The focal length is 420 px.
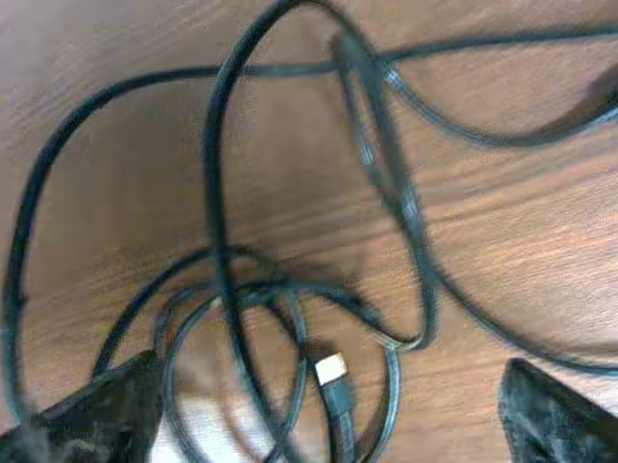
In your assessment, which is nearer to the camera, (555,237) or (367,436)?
(555,237)

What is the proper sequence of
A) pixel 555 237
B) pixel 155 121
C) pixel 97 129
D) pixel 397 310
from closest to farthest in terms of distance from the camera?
pixel 555 237 → pixel 397 310 → pixel 155 121 → pixel 97 129

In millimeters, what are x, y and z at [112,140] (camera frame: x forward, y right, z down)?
(311, -142, -66)

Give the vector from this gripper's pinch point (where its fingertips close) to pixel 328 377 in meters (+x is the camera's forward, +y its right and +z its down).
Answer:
(0.137, 0.005, 0.047)

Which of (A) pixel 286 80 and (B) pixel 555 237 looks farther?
(A) pixel 286 80

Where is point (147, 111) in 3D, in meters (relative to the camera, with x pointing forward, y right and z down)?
(0.298, -0.112, -0.084)

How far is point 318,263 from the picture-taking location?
24.0 centimetres

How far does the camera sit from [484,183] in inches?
8.00

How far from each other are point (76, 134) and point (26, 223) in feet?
0.284

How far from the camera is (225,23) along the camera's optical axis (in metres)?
0.272

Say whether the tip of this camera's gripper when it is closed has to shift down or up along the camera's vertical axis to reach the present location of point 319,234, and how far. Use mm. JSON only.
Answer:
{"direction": "up", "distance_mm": 33}

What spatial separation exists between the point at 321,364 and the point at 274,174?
4.49 inches

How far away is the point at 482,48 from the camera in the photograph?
205mm

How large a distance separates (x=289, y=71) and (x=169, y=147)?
0.323 ft

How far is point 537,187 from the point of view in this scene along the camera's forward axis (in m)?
0.193

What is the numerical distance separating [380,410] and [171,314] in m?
0.149

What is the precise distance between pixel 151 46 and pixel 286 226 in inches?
6.57

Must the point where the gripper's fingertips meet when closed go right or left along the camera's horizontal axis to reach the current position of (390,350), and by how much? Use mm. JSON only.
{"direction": "right", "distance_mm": 38}

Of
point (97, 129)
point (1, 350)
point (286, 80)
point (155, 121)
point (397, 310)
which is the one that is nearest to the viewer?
point (397, 310)

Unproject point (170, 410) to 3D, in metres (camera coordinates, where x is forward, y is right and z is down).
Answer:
(0.281, -0.091, 0.119)

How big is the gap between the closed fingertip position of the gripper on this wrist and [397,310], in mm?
132

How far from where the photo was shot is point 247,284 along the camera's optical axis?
0.260 metres

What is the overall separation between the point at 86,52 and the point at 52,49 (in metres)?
0.039

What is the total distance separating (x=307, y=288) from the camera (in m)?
0.241

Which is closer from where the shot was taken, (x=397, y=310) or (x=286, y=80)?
(x=397, y=310)

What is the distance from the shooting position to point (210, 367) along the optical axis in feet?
0.884

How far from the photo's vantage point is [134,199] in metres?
0.300
